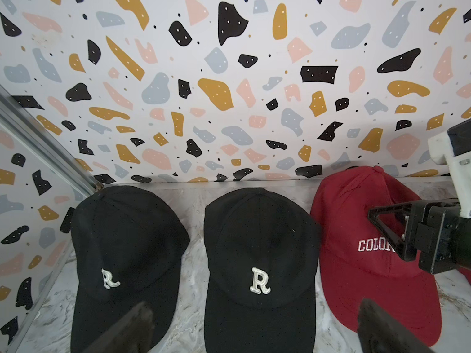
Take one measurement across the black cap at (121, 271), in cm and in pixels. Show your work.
Physical span: about 16.1 cm
Edges: (77, 271), (180, 271)
Span in pixels = 180 - 77 = 103 px
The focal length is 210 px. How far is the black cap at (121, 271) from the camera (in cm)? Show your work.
Depth = focal length * physical span / span in pixels = 210 * 16.1 / 103 = 32.8 cm
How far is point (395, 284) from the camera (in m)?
0.29
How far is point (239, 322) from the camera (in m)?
0.29
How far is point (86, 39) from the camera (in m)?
0.29
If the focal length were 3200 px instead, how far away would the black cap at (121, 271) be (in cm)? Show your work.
Depth = focal length * physical span / span in pixels = 3200 * 16.1 / 103 = 500.2 cm
